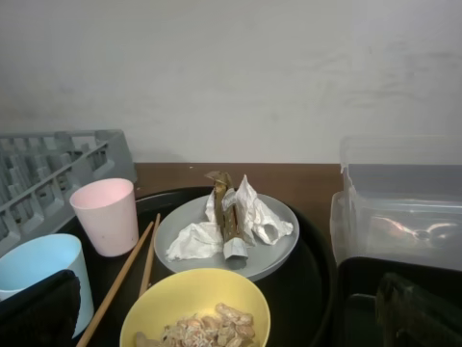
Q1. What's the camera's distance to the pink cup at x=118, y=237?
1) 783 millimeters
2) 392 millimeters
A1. 2)

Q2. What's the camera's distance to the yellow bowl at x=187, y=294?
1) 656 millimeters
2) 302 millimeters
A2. 2)

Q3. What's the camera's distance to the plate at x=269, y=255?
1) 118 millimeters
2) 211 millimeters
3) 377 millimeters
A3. 3)

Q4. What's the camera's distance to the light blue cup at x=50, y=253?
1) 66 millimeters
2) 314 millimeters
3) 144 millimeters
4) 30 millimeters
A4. 2)

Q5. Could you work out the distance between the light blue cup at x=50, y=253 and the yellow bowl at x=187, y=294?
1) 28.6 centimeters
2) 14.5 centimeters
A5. 2)

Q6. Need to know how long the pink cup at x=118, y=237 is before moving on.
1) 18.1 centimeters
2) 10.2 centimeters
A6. 2)

